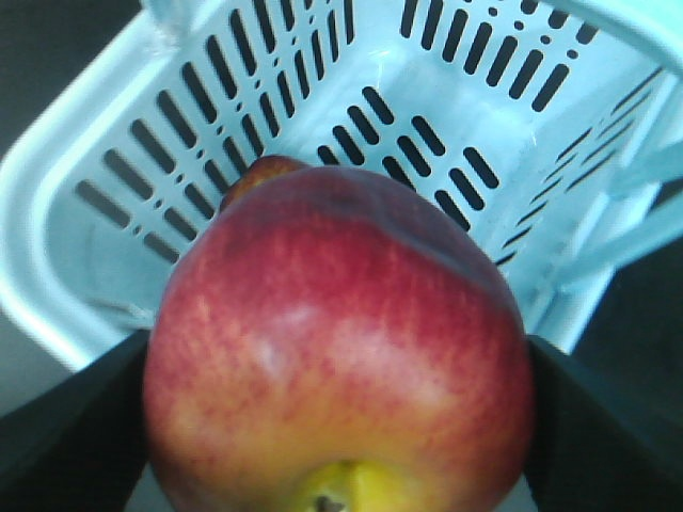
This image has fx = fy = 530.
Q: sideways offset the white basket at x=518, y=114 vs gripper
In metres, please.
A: 0.118 to the right
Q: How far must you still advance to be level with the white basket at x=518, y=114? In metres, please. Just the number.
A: 0.261
